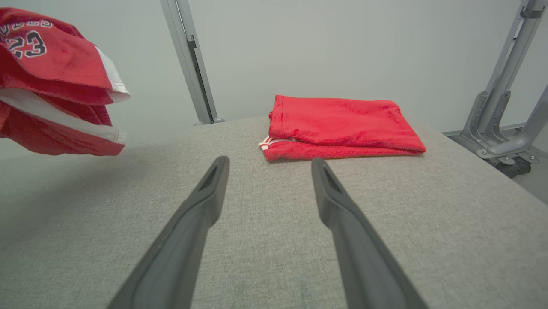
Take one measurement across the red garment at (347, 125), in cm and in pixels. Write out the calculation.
True size ~ 19.6 cm
Edges: (269, 128), (407, 123)
Size in the image = sqrt((407 - 269)**2 + (128 - 123)**2) = 138 px
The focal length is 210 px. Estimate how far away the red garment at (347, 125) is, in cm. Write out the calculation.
Depth = focal length * true size / size in the image = 210 * 19.6 / 138 = 29.8 cm
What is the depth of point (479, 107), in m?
0.681
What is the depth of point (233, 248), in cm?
18.3
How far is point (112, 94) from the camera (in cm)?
20.4
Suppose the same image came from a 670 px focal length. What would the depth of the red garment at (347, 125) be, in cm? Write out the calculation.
Depth = focal length * true size / size in the image = 670 * 19.6 / 138 = 95.2 cm
